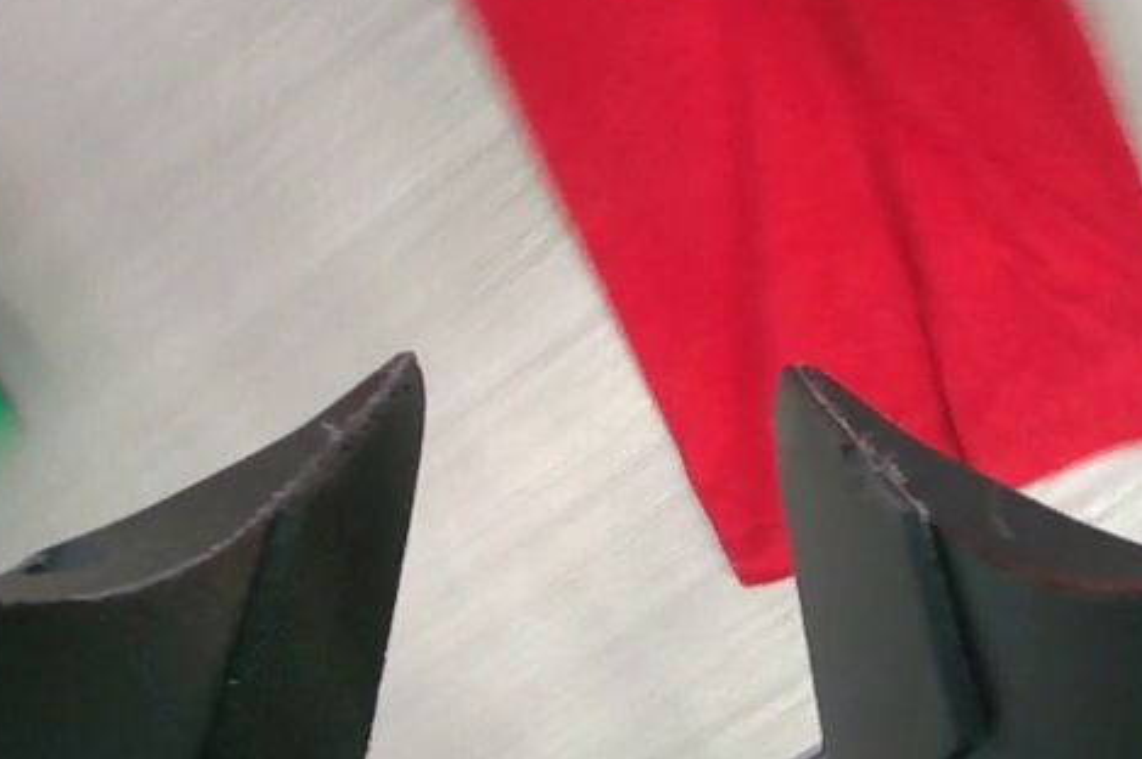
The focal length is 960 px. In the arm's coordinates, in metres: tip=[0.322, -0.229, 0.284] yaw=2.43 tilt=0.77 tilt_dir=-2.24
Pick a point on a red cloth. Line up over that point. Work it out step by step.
Red cloth: pixel (797, 54)
Spot straight below the gripper: (636, 235)
Gap right in the picture ≈ 0.066 m
Gap up in the picture ≈ 0.077 m
Picture right, in the arm's axes = (cos(yaw), sin(yaw)) = (cos(2.43), sin(2.43)) = (-0.757, 0.653)
Picture up, in the arm's axes = (-sin(yaw), cos(yaw)) = (-0.653, -0.757)
Move = gap right * picture right + gap up * picture up = 0.066 * (-0.757, 0.653) + 0.077 * (-0.653, -0.757) = (-0.100, -0.015) m
Goal = tip + move = (0.322, -0.229) + (-0.100, -0.015) = (0.222, -0.244) m
Distance to move = sqrt((-0.100)^2 + (-0.015)^2) = 0.101 m
Lined up to begin with (within 0.02 m)? 0.101 >= 0.02, so no
